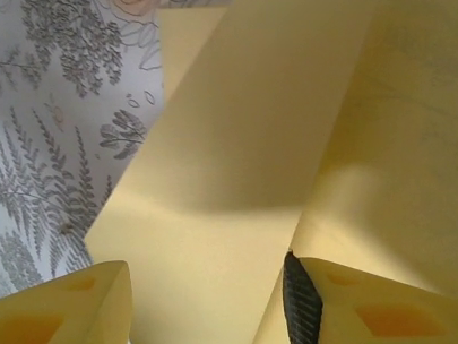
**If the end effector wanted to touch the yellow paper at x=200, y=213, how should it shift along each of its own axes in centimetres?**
left: 0.2 centimetres, then up: 0.1 centimetres, then forward: 2.1 centimetres

